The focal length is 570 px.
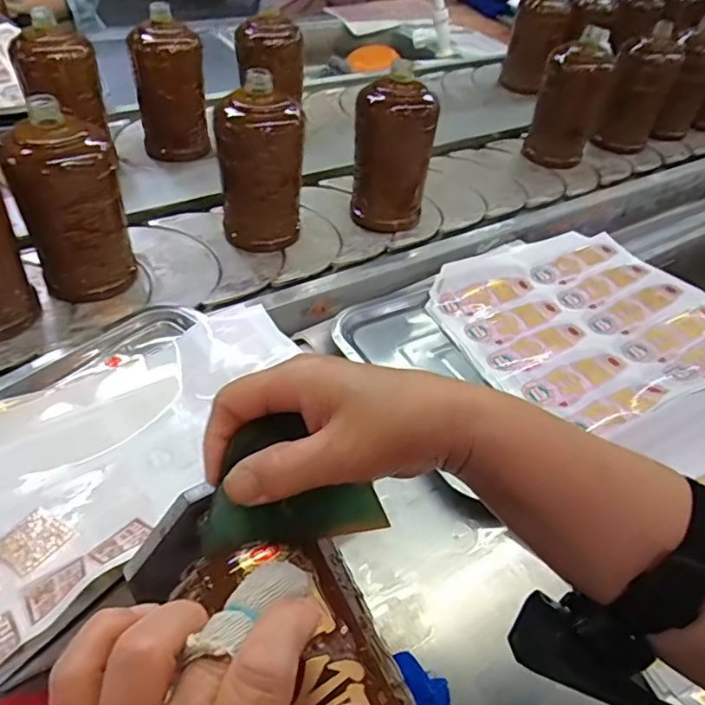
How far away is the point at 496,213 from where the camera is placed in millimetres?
766

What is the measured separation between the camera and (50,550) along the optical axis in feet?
1.153

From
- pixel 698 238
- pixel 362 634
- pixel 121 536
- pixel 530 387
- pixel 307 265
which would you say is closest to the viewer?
pixel 362 634

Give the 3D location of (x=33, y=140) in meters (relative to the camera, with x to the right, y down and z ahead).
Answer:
(-0.269, -0.179, 0.477)

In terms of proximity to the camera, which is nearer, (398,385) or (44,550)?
(398,385)

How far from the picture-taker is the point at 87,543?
0.352m

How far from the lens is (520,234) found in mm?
742

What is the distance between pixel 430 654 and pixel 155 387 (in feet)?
0.927

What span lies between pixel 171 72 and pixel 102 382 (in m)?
0.473

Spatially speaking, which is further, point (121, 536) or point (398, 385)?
point (121, 536)

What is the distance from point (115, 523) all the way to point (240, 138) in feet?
1.254

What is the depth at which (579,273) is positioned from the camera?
68.7 centimetres

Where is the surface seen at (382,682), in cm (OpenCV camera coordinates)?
(1.2, 13.8, 23.6)

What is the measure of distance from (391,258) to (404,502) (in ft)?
1.033

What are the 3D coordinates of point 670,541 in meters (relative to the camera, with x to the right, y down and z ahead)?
(0.143, 0.085, 0.253)

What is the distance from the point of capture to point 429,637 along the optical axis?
1.226 ft

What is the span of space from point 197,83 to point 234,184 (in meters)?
0.245

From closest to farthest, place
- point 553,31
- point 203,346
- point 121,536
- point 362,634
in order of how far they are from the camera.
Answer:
point 362,634 → point 121,536 → point 203,346 → point 553,31

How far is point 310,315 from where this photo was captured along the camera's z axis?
594 mm

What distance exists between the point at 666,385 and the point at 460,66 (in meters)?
0.922

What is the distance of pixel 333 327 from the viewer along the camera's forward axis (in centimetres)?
57.8

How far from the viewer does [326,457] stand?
0.794 feet

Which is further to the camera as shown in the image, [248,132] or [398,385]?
[248,132]
